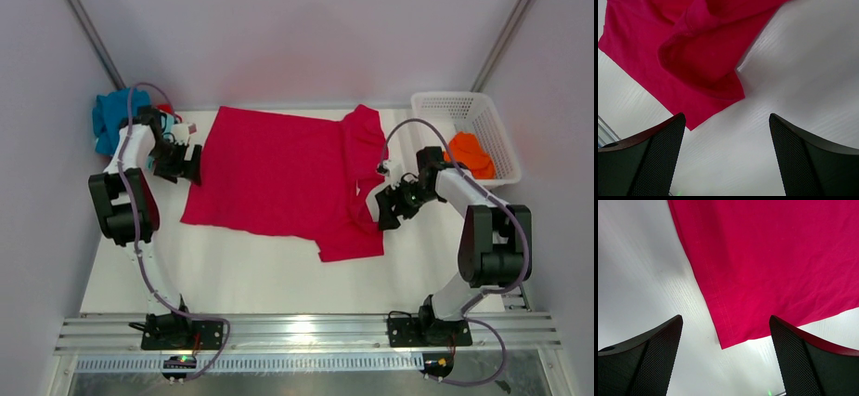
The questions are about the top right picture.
Is the crimson t-shirt located at (646,69) on the gripper's right or left side?
A. right
B. left
Answer: B
Teleop check — nudging the hand 2 in forward, would it still be short of the crimson t-shirt located at (646,69)?
A. No
B. Yes
Answer: B
